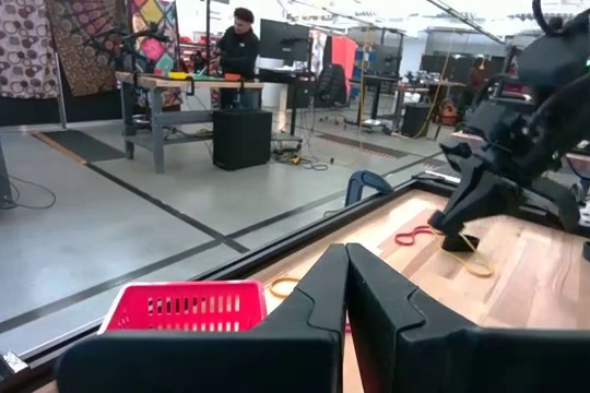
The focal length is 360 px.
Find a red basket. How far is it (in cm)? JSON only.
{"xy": [202, 306], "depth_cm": 29.3}
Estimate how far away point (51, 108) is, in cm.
419.0
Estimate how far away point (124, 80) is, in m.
3.319
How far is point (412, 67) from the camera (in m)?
5.143
